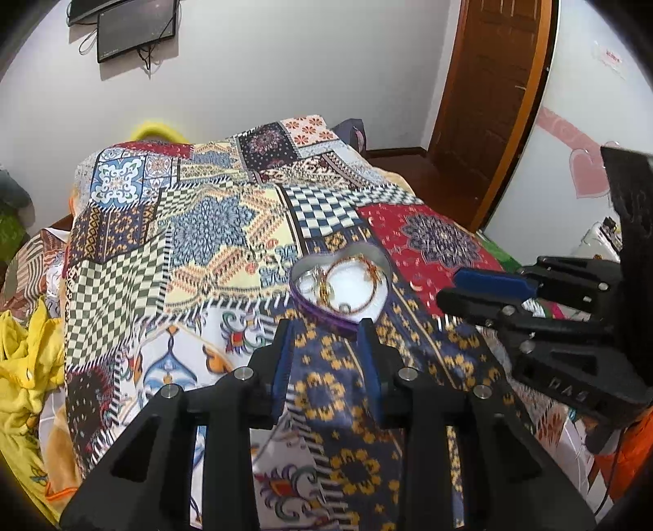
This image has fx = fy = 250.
Q: Give a pixel on the quilt, and its distance along the optical axis in m.
A: (212,228), 0.301 m
Q: Which is closest to the camera between point (409,169) and point (137,384)?
A: point (137,384)
Q: Point to a heart-shaped tin box, then give the depth in m.
A: (304,303), 0.226 m
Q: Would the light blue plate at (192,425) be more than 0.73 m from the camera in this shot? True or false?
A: This image doesn't seem to have a light blue plate in it.
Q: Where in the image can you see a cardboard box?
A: This image doesn't seem to have a cardboard box in it.
Q: Find a wooden door. Give the pixel, then the depth in m.
A: (489,102), 1.186 m
